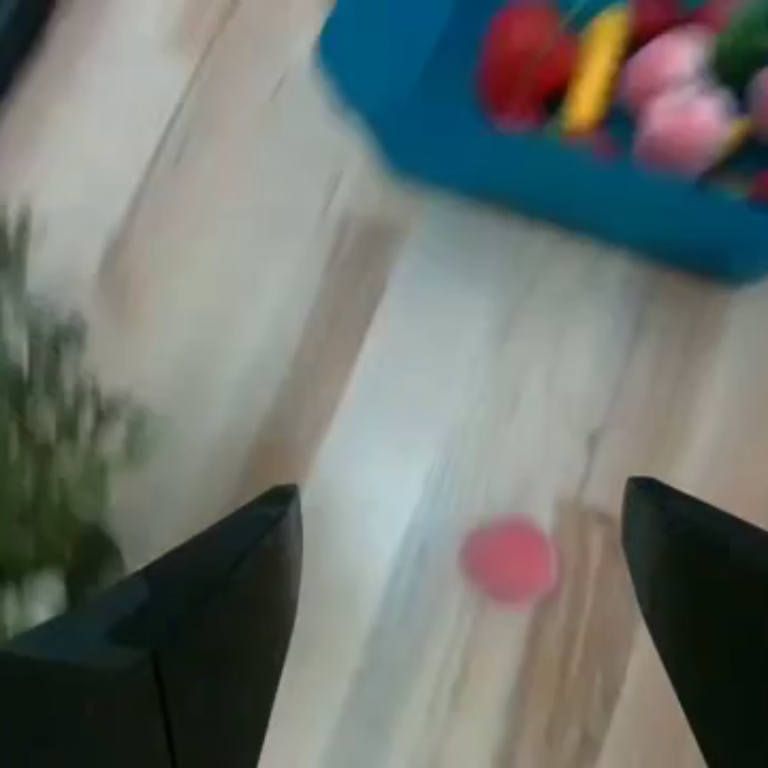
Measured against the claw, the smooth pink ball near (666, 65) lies right.
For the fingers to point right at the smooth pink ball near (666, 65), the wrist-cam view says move up.
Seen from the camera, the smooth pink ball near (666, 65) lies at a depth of 10 inches.
